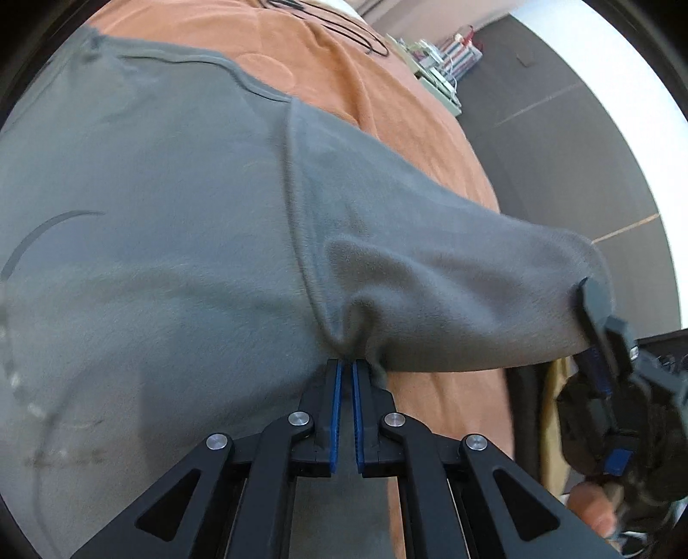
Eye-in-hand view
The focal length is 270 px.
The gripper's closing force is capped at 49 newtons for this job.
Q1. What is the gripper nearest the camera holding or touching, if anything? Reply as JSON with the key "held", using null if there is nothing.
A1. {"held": "grey-blue fabric"}

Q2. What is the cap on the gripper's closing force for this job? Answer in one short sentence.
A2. The closing force is capped at 49 newtons.

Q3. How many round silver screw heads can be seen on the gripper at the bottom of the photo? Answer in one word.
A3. Four

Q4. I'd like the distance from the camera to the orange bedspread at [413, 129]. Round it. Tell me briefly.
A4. Looks like 9 inches.

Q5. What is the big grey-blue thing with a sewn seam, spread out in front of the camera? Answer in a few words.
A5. a T-shirt

